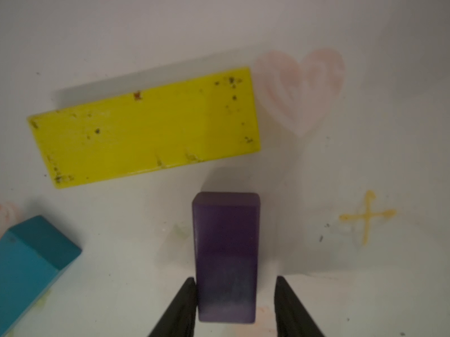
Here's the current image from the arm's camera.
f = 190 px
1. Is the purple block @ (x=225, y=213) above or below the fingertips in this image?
above
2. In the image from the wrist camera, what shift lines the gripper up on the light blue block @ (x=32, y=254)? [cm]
10.0 cm left, 1.4 cm up
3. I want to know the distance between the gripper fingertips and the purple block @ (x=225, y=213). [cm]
3.9 cm
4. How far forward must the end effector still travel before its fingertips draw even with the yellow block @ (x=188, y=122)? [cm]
1.1 cm
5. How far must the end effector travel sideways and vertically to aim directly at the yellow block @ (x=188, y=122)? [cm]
1.9 cm left, 7.2 cm up
